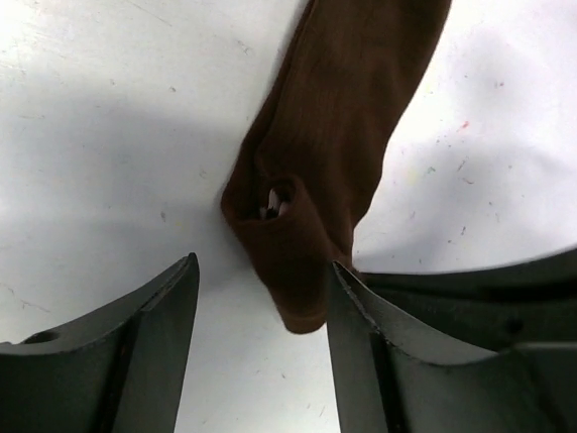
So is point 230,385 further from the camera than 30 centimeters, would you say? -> No.
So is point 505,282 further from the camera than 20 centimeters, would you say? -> No.
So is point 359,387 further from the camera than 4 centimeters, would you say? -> Yes.
